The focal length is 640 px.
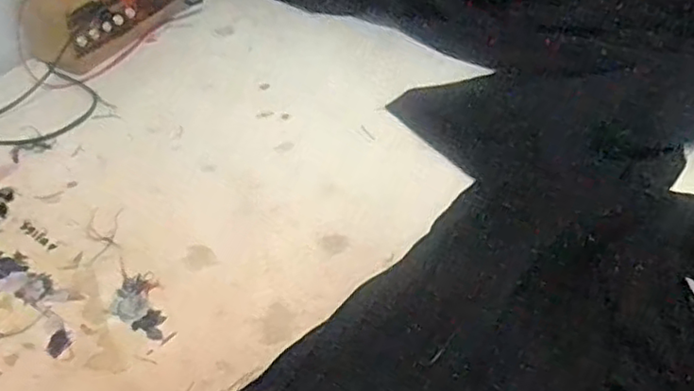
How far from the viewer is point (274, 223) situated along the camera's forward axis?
20.69 inches

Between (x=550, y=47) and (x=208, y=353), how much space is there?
1.468 feet

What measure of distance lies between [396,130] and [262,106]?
0.448 feet

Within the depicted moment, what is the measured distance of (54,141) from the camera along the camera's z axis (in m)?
0.593

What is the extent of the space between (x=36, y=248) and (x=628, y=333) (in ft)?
1.430

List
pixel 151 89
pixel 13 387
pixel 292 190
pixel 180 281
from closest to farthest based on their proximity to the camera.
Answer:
pixel 13 387, pixel 180 281, pixel 292 190, pixel 151 89

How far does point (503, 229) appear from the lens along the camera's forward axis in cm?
44.2

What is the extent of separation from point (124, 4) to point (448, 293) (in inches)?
20.34

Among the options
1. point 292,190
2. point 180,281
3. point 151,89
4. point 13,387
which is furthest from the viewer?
point 151,89

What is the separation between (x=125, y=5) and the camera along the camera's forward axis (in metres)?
0.714

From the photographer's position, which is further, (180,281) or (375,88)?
(375,88)

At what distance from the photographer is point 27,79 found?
0.656m

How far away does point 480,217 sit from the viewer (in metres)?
0.450

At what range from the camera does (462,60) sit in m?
0.689

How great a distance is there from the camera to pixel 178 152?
0.588 meters

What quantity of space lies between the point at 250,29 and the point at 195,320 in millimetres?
413

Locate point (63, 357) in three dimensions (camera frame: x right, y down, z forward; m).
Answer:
(-0.198, 0.113, 0.430)

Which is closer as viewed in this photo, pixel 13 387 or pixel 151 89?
pixel 13 387

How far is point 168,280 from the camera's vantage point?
1.583 feet

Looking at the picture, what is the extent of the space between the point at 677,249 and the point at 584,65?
25.2cm

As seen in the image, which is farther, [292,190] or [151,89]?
[151,89]

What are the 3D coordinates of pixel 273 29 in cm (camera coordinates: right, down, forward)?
(-8.8, -19.3, 75.4)

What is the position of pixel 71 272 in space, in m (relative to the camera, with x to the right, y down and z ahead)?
(-0.216, 0.060, 0.485)
